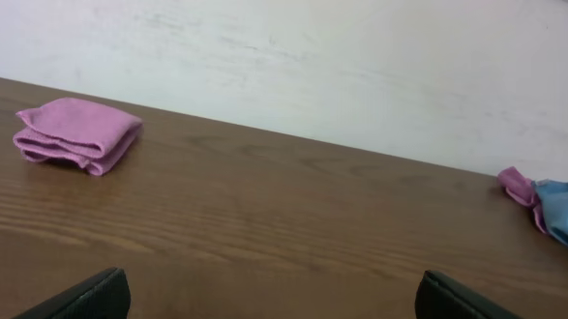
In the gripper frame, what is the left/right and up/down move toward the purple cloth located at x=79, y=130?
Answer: Left: 22.7 centimetres, then down: 4.4 centimetres
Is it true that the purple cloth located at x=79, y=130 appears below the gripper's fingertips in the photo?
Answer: No
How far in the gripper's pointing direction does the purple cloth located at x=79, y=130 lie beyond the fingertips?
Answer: 28.4 centimetres
